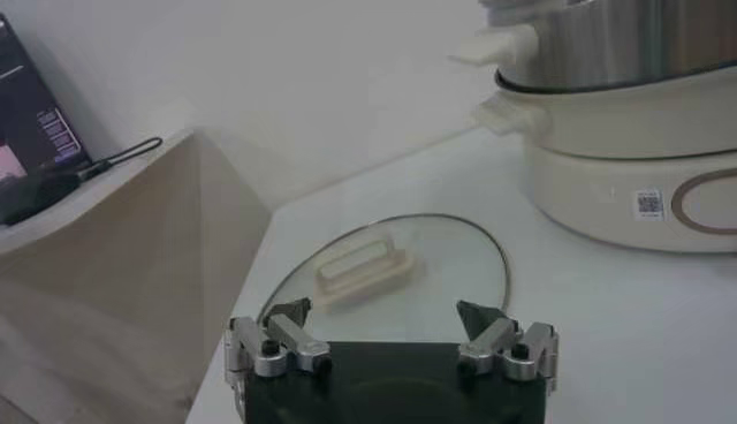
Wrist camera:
**Looking at this photo, what's the depth of the point at x=417, y=121? No need to be exact.**
~26 inches

**How far does the point at x=527, y=227 lie from the point of view of this shot? No need to be exact.**
~16 inches

**Need depth of the point at x=38, y=36 from the camera. No need to be exact.**
~23 inches

**Tell me the distance between the camera and the point at x=337, y=168. No need to be exact.**
~28 inches

**between the point at x=583, y=167 and the point at x=623, y=72 which is further from camera**
The point at x=583, y=167

**For this image, determine the depth of the point at x=313, y=350. No need to be exact.**
~6 inches

